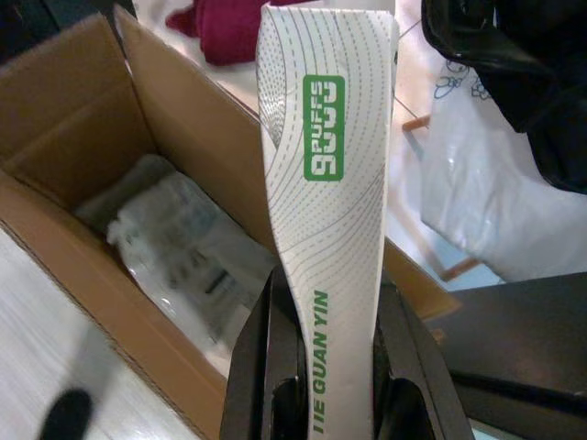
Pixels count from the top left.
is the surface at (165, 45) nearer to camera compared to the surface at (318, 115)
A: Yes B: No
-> B
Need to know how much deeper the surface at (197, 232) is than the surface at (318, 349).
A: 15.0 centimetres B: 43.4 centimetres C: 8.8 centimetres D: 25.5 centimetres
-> B
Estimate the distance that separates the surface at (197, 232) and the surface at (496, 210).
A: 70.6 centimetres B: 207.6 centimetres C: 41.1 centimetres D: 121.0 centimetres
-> C
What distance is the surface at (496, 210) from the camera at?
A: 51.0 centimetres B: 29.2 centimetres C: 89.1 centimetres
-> A
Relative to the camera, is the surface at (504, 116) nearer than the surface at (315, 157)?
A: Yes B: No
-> B
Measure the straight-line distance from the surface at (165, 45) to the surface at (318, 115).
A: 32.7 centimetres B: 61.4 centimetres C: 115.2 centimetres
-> A
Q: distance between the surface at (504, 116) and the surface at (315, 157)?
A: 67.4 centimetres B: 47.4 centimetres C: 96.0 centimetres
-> B
